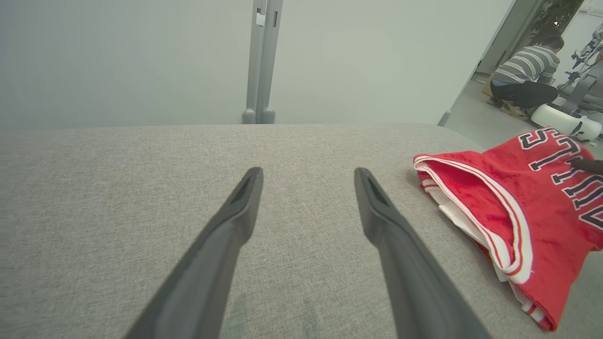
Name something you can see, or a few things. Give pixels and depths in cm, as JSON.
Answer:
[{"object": "person", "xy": [527, 78], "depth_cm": 209.9}, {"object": "garment", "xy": [522, 207], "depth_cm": 24.2}]

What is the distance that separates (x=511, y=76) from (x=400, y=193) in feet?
9.439

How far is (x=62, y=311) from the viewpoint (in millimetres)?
121

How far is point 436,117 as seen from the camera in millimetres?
1080

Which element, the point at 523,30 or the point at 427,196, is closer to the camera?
the point at 427,196

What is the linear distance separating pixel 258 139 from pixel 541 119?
114.27 inches

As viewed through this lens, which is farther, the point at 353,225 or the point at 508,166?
the point at 508,166

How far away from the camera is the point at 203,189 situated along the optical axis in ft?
0.703

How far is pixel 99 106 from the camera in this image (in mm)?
493

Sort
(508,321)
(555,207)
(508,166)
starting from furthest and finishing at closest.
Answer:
(508,166) → (555,207) → (508,321)

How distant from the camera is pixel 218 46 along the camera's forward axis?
20.76 inches

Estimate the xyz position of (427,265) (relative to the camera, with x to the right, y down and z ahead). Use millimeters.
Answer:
(36, 29, 64)

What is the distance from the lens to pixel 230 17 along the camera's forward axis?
0.502 m

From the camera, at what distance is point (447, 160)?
279mm

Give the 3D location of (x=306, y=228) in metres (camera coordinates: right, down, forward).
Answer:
(0.004, 0.059, 0.202)

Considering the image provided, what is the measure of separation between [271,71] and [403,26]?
449 mm

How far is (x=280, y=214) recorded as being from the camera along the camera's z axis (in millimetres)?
209

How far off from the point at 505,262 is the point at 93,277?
32.1cm
